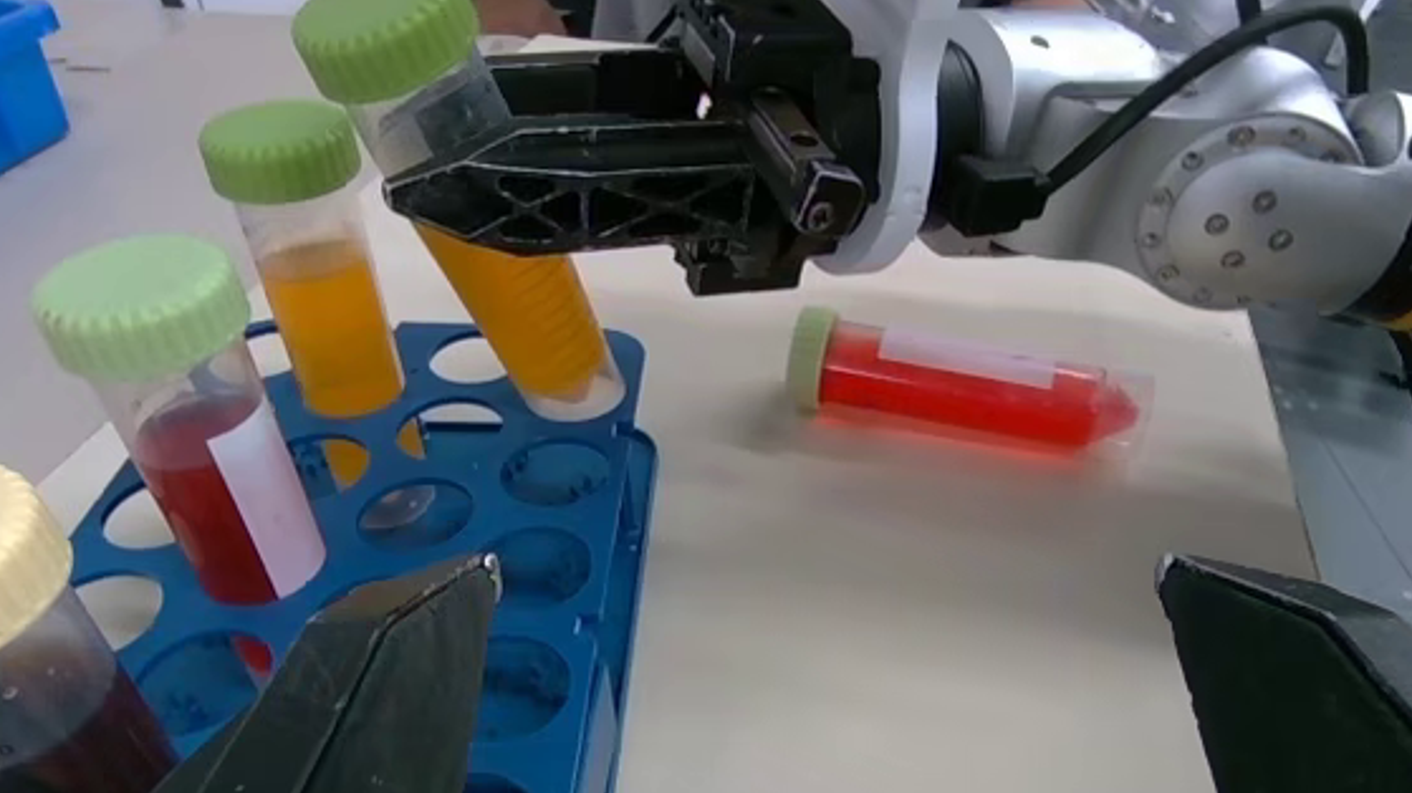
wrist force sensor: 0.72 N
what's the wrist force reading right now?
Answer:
0.72 N
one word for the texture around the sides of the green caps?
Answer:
Ridged
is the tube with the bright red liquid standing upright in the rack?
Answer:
No, it's lying on its side on the table.
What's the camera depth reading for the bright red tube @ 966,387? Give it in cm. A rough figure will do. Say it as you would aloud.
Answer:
Thirty-two centimetres.
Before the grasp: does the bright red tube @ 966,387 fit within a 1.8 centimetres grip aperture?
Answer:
No.
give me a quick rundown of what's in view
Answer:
A blue rack on a pale table holds capped tubes of orange and dark red liquid, and another tube of bright red liquid lies on the table to its right. A silver robot arm with a black gripper reaches in from the upper right and is at one of the orange tubes. Two dark gripper fingers show at the bottom of the frame, and there's a blue bin at the top left.
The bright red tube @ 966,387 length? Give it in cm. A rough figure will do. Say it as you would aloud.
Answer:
Eleven centimetres.
